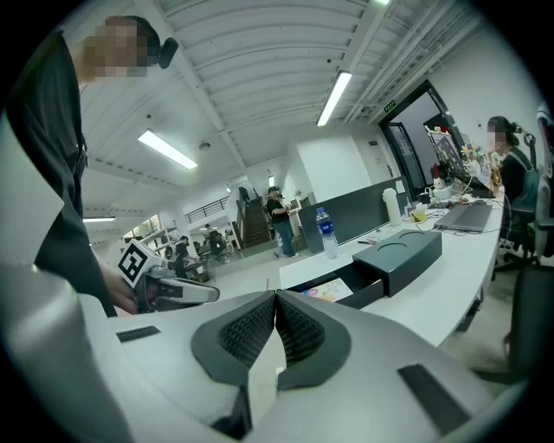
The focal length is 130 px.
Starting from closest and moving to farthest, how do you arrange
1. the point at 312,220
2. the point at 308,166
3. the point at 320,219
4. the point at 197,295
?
the point at 197,295, the point at 320,219, the point at 312,220, the point at 308,166

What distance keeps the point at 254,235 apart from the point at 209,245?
138.5 cm

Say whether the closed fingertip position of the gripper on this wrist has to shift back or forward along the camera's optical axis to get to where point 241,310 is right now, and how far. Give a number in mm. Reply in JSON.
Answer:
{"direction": "back", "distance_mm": 35}

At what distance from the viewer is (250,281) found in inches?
100.39

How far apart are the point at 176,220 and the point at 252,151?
2948 mm

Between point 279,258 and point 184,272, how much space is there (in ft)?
7.66

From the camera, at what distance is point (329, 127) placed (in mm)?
2601

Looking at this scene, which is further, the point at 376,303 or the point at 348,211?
the point at 348,211

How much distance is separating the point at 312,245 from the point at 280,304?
1.862 ft

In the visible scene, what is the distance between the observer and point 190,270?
99.03 inches

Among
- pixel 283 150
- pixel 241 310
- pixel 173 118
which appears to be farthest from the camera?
pixel 283 150

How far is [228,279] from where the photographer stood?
2966mm

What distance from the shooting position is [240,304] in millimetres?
79

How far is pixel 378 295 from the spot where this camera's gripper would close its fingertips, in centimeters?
28.3

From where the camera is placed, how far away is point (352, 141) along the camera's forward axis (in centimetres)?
265.3

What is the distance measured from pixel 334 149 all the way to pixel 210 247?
13.562 feet

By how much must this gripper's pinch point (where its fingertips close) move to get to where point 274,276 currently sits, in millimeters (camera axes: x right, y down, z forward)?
(-47, 1021, 2364)

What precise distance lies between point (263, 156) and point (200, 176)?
1854 mm

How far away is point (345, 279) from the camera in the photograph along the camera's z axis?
33.7 cm

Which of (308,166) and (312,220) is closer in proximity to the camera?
(312,220)

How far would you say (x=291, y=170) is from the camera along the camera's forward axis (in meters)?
3.44

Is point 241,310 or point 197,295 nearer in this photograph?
point 241,310

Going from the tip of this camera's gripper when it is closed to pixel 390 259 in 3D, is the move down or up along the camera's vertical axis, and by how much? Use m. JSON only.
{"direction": "down", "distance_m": 0.036}

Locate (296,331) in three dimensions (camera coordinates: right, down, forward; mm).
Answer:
(13, 77, 76)

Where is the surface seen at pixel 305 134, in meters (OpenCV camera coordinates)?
(0.614, -1.955, 2.566)

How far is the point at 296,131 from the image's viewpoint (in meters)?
2.56

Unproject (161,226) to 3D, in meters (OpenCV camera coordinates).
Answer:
(-3.548, 0.127, 3.225)
